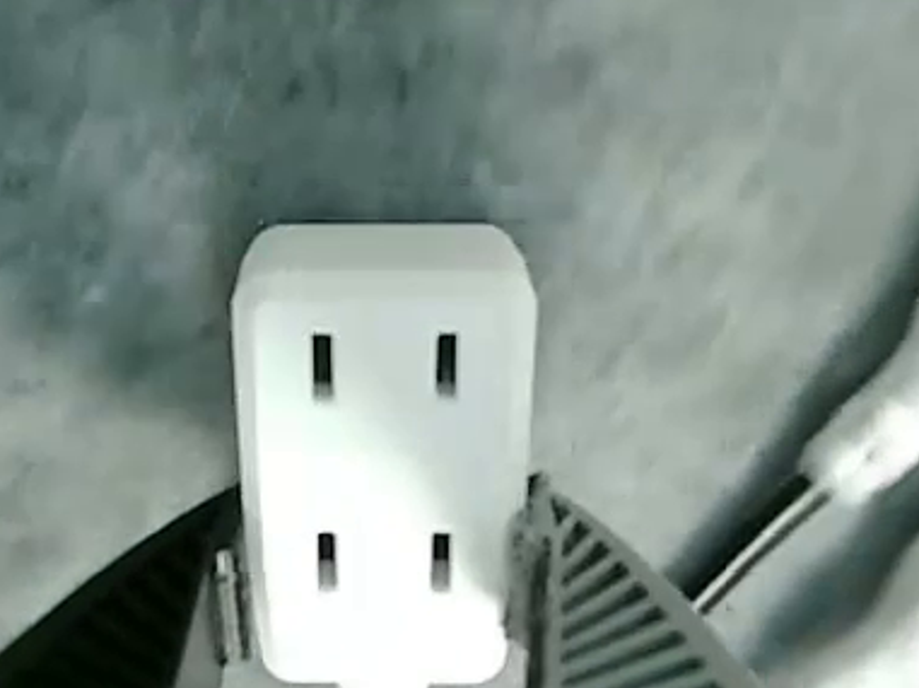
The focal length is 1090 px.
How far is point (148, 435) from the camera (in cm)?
14.8
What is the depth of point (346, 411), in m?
0.123
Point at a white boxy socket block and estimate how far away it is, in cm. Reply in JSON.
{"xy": [379, 336], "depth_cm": 12.0}
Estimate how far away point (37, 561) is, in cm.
15.5
